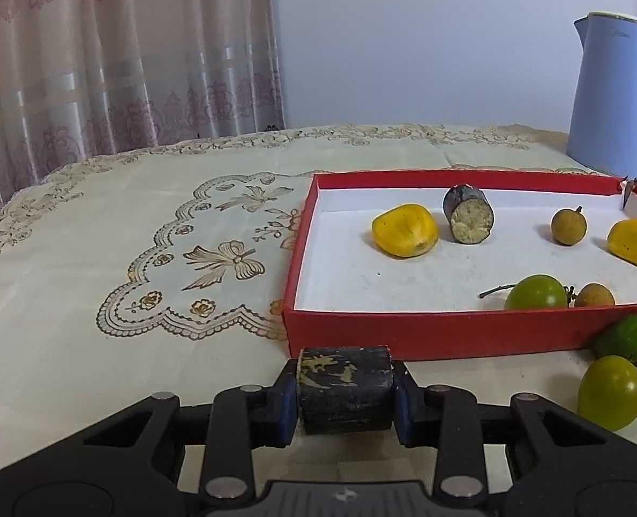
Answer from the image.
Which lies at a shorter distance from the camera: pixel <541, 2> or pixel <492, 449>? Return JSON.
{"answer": "pixel <492, 449>"}

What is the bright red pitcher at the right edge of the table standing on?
The pitcher is light blue, not red; it stands on the tablecloth.

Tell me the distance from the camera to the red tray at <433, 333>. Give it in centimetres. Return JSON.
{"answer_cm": 18.0}

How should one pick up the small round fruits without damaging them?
Grip them gently, without squeezing.

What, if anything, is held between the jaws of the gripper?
A dark, cylindrical piece with yellowish-brown patches.

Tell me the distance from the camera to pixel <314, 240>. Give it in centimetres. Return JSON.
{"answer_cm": 30.3}

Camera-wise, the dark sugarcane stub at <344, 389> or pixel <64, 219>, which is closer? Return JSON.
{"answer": "dark sugarcane stub at <344, 389>"}

